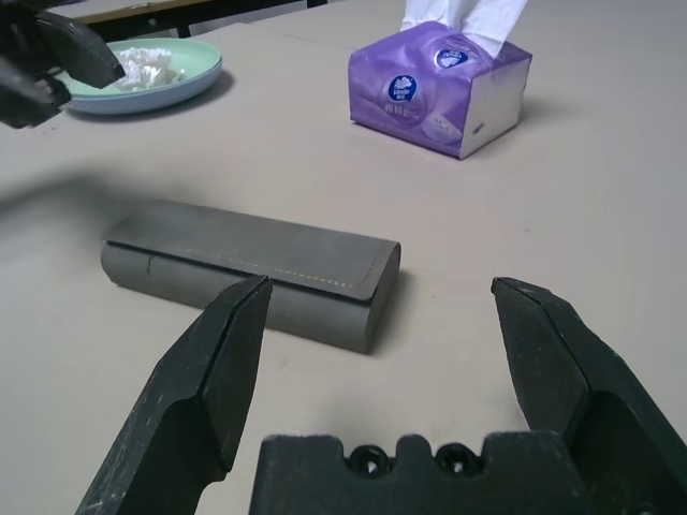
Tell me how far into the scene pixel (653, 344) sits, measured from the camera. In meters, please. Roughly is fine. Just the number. 0.19
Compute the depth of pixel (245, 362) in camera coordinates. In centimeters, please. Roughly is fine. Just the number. 10
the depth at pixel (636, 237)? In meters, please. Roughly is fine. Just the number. 0.25
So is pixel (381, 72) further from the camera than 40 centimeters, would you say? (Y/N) N
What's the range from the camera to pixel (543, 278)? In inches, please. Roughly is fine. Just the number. 9
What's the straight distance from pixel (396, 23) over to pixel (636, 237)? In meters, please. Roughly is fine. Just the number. 0.61
